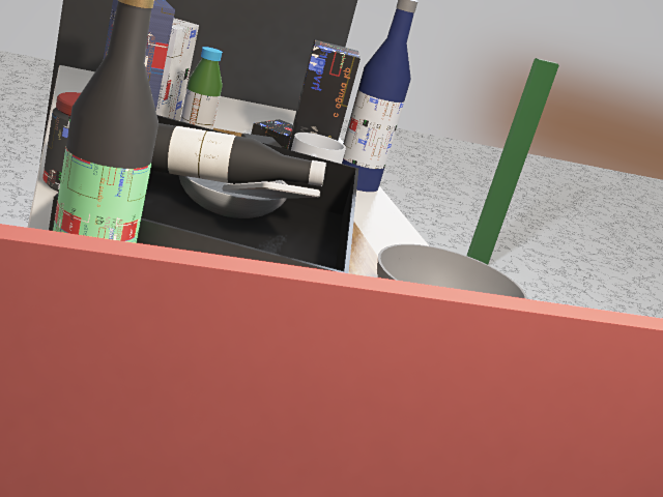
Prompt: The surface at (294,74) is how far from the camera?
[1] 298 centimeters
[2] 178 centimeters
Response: 2

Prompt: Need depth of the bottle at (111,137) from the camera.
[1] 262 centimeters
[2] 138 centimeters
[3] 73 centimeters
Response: 3

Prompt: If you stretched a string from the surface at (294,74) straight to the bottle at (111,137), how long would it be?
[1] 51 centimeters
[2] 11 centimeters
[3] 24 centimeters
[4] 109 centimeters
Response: 4

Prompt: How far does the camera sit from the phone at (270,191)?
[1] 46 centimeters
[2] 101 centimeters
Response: 2

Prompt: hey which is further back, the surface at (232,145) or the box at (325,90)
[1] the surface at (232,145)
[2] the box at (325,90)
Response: 2

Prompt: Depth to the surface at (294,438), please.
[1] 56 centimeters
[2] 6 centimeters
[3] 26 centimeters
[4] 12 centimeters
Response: 1

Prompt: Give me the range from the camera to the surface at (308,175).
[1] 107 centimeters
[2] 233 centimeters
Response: 1

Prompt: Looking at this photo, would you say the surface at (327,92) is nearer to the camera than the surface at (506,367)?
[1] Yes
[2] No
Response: 2

